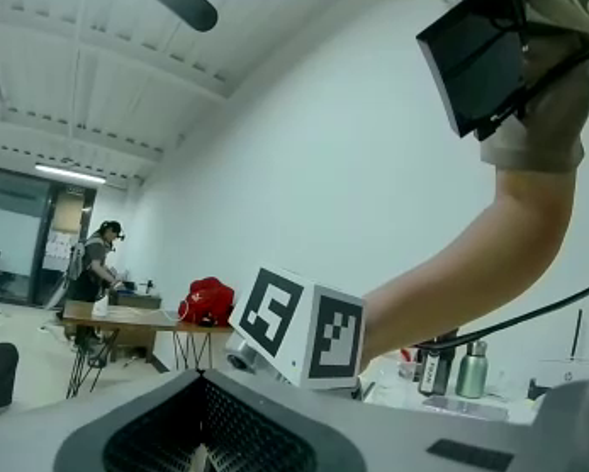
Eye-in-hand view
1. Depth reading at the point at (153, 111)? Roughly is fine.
2.7 meters.
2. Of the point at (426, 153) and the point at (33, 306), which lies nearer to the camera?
The point at (426, 153).
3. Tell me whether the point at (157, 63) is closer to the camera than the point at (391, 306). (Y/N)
N.
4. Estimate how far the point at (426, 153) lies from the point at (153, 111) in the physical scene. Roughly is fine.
3.0 meters.
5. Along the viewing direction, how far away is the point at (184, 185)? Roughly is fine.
2.7 meters.
